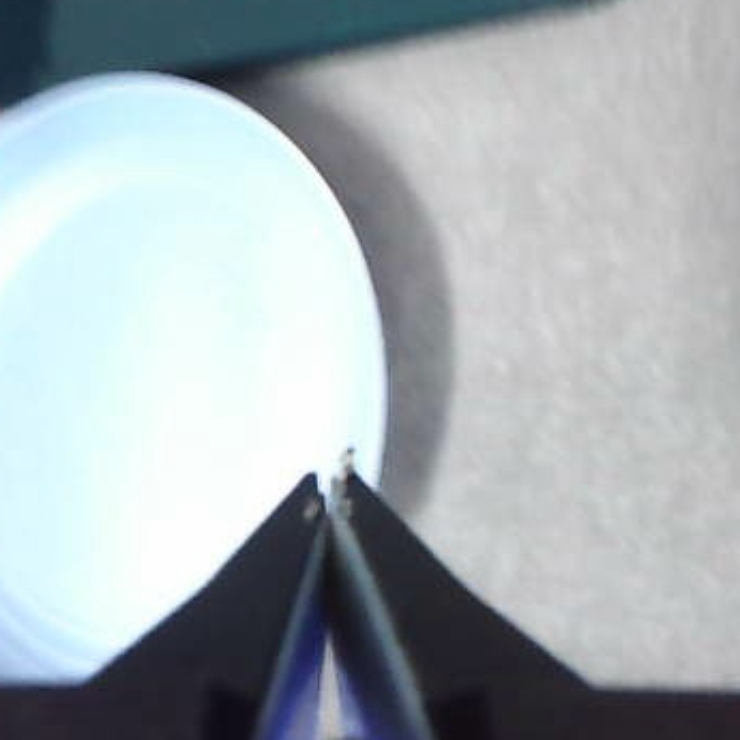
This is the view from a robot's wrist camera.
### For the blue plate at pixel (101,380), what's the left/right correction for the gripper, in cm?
7.5cm to the left.

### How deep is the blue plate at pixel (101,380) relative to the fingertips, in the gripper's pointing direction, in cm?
About 18.0cm.

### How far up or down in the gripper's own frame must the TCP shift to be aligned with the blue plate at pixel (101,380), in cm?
6.3cm down.

